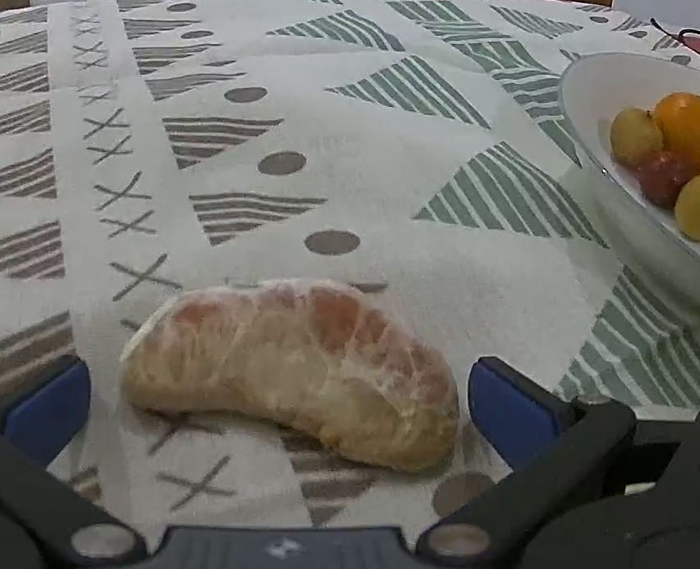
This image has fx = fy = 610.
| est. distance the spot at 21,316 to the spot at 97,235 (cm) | 4.1 |
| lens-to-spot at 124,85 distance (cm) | 26.0 |
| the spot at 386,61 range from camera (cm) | 30.7 |
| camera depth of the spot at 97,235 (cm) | 18.5 |
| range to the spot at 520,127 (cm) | 27.6 |
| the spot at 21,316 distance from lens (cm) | 15.5 |
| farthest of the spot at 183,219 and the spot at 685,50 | spot at 685,50 |
